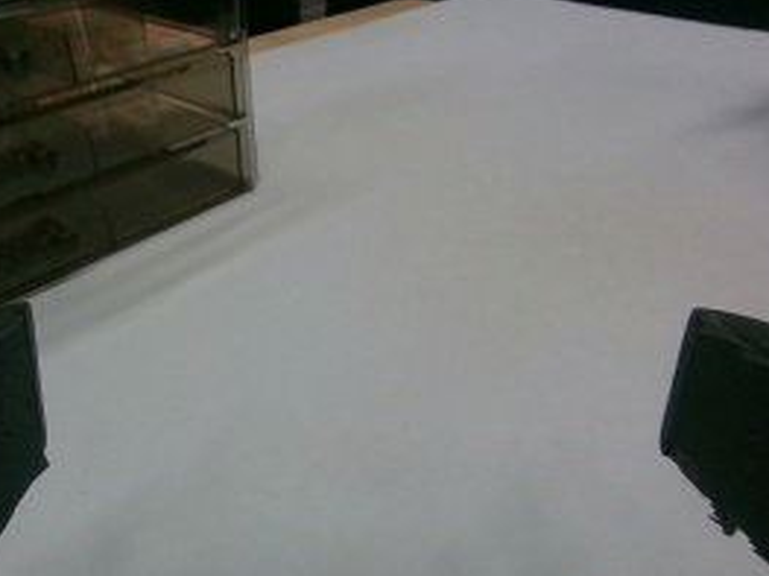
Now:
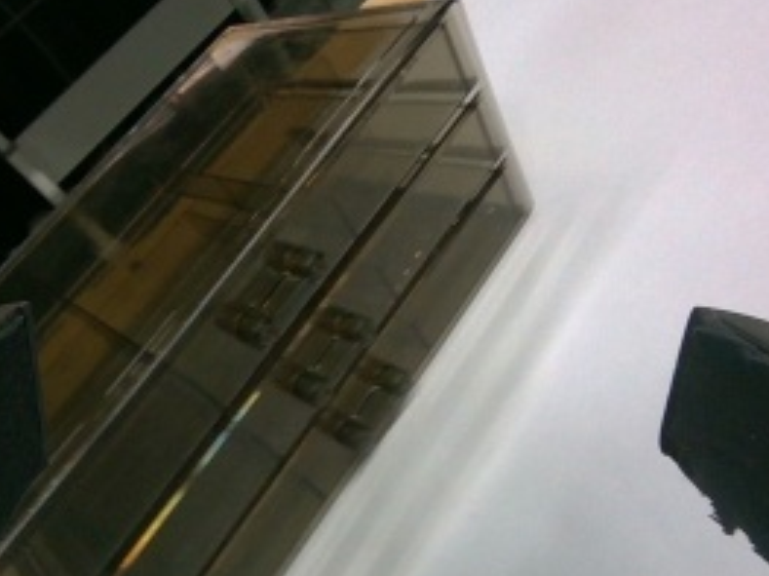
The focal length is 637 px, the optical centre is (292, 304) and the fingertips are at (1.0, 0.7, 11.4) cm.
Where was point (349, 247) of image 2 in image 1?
[68, 96]
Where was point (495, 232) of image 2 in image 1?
[214, 185]
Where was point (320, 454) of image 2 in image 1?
out of view
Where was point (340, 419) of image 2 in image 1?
out of view
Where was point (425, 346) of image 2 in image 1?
[109, 241]
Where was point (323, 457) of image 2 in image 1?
out of view
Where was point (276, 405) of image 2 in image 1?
out of view
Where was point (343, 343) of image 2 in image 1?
[27, 166]
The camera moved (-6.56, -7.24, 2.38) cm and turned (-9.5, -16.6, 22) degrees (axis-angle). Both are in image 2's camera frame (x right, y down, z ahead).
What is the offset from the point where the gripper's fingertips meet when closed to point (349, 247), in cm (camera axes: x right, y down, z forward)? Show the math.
Match in image 1: (68, 96)
Lens distortion: small
Corrected for the turn = (68, 96) rotated by (9.5, 16.6, -22) degrees = (171, 60)
Disparity in y = 60 − 247 = -187 px
Pixels from centre = 60 − 304 = -244 px
Depth = (focal length × move down − pixels from centre × move ahead) / disparity = (637 × (-7.24) − (-244) × 2.38) / (-187) = (-4611.88 − (-580.72)) / (-187) = -4031.16 / (-187) = 21.6 cm
Right of the camera = (x − centre x) × depth / focal length = (349 − 292) × 21.6 / 637 = 1.9 cm
Down from the camera = (y − centre y) × depth / focal length = (247 − 304) × 21.6 / 637 = -1.9 cm
Offset = (right, down, depth) − fingertips = (1.9, -1.9, 21.6) − (1.0, 0.7, 11.4) = (0.9, -2.6, 10.2) cm
Between the fingers? no
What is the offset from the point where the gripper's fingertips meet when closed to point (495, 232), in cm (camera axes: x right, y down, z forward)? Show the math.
Match in image 1: (214, 185)
Lens distortion: small
Corrected for the turn = (214, 185) rotated by (9.5, 16.6, -22) degrees = (335, 78)
Disparity in x = 335 − 495 = -160 px
Pixels from centre = 335 − 292 = 43 px
Depth = (focal length × move right − pixels from centre × move ahead) / disparity = (637 × (-6.56) − 43 × 2.38) / (-160) = (-4178.72 − 102.34) / (-160) = -4281.06 / (-160) = 26.8 cm
Right of the camera = (x − centre x) × depth / focal length = (495 − 292) × 26.8 / 637 = 8.5 cm
Down from the camera = (y − centre y) × depth / focal length = (232 − 304) × 26.8 / 637 = -3.0 cm
Offset = (right, down, depth) − fingertips = (8.5, -3.0, 26.8) − (1.0, 0.7, 11.4) = (7.5, -3.7, 15.4) cm
Between the fingers? no
